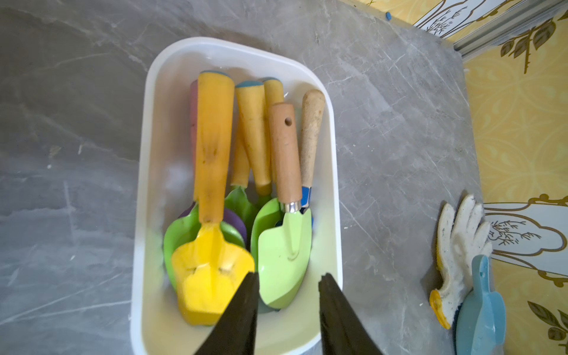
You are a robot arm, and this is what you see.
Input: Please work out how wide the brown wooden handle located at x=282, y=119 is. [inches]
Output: Somewhere near 0.8 inches.
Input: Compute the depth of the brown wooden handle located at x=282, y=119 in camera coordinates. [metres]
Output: Maybe 0.163 metres.
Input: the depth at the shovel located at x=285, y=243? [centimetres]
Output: About 17.7 centimetres from the camera.
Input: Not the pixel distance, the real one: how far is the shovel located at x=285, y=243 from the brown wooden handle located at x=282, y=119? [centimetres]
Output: ~10.1 centimetres
